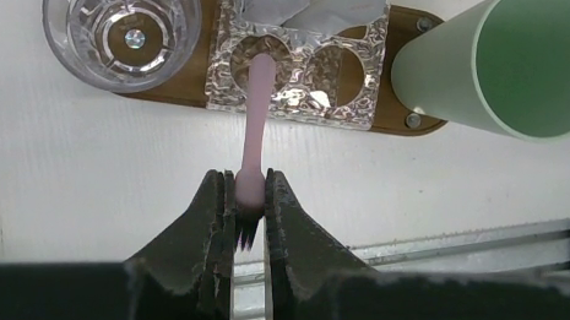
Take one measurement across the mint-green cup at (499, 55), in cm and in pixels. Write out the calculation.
True span ~ 8.2 cm
Edges: (473, 6), (545, 138)
Span in pixels = sqrt((545 - 473)**2 + (138 - 6)**2) = 150 px
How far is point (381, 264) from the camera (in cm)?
41.2
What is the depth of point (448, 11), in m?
0.409
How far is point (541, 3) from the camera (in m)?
0.273
